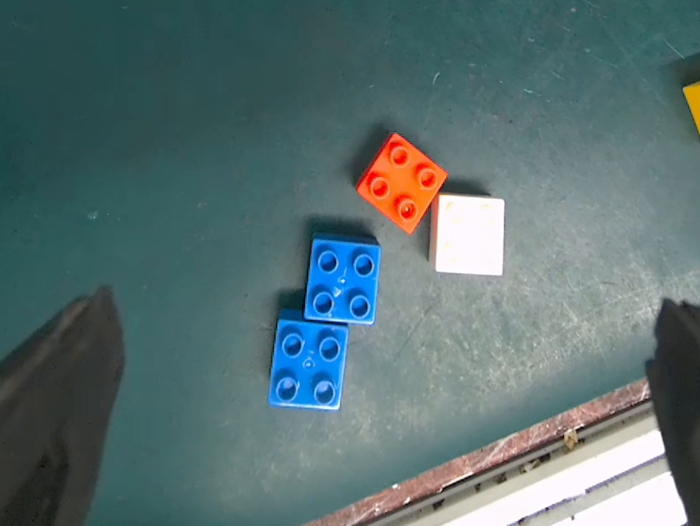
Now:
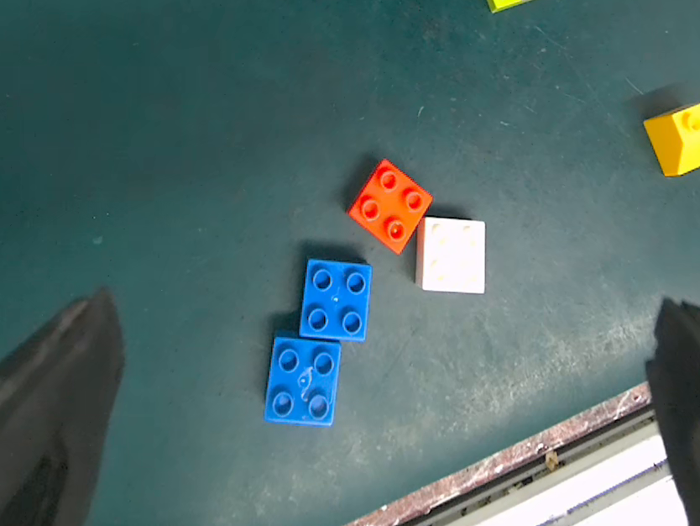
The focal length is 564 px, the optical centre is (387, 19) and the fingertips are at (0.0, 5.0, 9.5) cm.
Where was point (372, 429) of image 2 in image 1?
[383, 410]
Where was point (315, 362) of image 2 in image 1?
[320, 346]
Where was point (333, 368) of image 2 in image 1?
[340, 352]
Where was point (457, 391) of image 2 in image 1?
[472, 372]
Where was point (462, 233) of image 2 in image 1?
[479, 211]
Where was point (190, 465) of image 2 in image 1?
[195, 442]
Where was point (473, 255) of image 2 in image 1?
[491, 234]
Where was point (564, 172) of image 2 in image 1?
[593, 144]
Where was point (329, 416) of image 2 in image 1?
[335, 400]
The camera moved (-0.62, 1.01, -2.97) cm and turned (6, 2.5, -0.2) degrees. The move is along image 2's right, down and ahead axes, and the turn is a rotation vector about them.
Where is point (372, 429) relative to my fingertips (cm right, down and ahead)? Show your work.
In image 1: (383, 410)
Lens distortion: small
Corrected for the turn = (383, 410) rotated by (-6, -2.5, 0.2) degrees = (355, 505)
Shift in y = 505 - 429 = 76 px
Pixels from centre = 505 - 19 = 486 px
Depth = (focal length × move down - pixels from centre × move ahead) / shift = (564 × 1.01 - 486 × (-2.97)) / 76 = (569.64 - (-1443.42)) / 76 = 2013.06 / 76 = 26.5 cm
Right of the camera ≈ -0.7 cm
Down from the camera ≈ 18.1 cm
Offset = (right, down, depth) - fingertips = (-0.7, 18.1, 26.5) - (0.0, 5.0, 9.5) = (-0.7, 13.1, 17.0) cm
Between the fingers? no
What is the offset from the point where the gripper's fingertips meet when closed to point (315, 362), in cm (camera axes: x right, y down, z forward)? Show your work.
In image 1: (320, 346)
Lens distortion: small
Corrected for the turn = (320, 346) rotated by (-6, -2.5, 0.2) degrees = (288, 433)
Shift in y = 433 - 362 = 71 px
Pixels from centre = 433 - 19 = 414 px
Depth = (focal length × move down - pixels from centre × move ahead) / shift = (564 × 1.01 - 414 × (-2.97)) / 71 = (569.64 - (-1229.58)) / 71 = 1799.22 / 71 = 25.3 cm
Right of the camera ≈ -3.3 cm
Down from the camera ≈ 14.4 cm
Offset = (right, down, depth) - fingertips = (-3.3, 14.4, 25.3) - (0.0, 5.0, 9.5) = (-3.3, 9.4, 15.8) cm
Between the fingers? no
